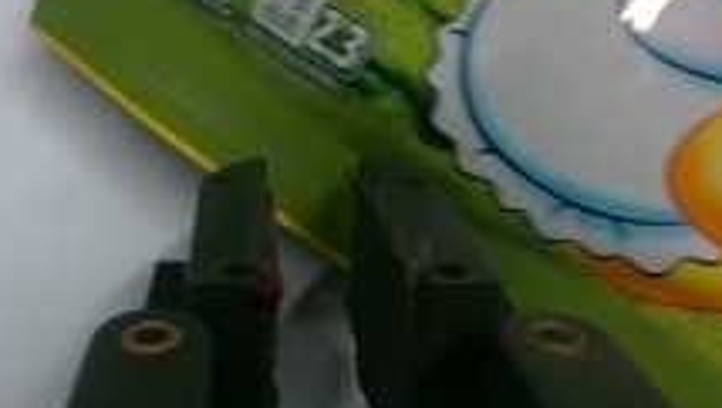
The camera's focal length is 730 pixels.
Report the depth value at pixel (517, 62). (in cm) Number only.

9.7

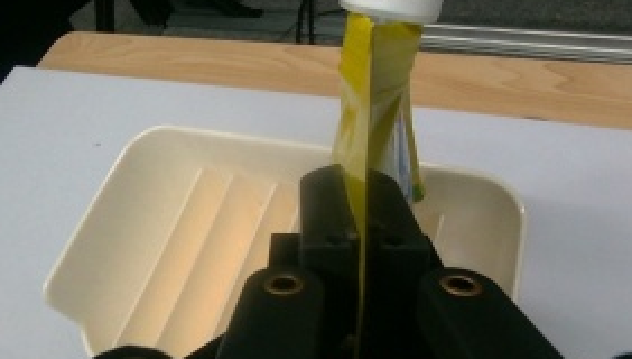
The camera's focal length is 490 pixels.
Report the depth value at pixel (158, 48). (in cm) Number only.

54.3

